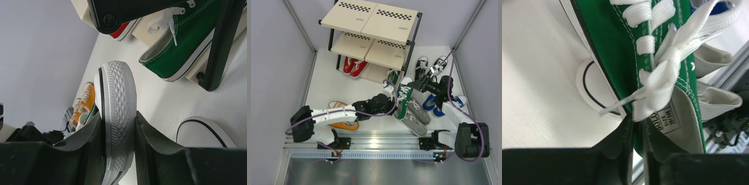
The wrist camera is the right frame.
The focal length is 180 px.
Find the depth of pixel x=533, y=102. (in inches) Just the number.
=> 9.7
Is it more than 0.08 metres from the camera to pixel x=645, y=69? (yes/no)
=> yes
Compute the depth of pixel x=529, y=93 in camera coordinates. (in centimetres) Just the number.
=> 24.6
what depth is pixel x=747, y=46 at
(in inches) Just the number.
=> 16.1
